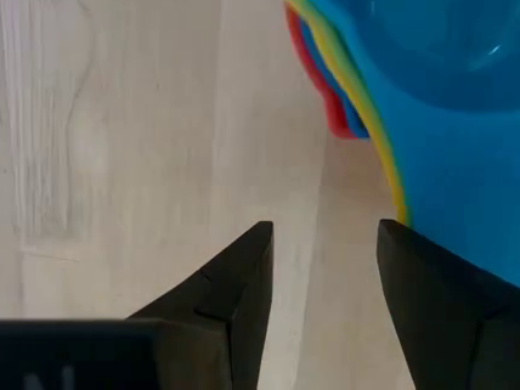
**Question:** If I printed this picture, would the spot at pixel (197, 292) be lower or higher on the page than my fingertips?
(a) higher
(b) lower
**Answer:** (b) lower

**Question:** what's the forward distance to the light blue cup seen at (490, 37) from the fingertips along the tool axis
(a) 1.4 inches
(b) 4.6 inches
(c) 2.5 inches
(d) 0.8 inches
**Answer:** (a) 1.4 inches

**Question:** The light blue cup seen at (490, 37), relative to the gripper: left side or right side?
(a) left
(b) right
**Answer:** (b) right

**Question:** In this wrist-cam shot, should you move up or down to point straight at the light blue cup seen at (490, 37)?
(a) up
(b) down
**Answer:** (a) up

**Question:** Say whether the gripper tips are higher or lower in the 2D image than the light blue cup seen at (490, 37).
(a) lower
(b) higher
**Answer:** (a) lower

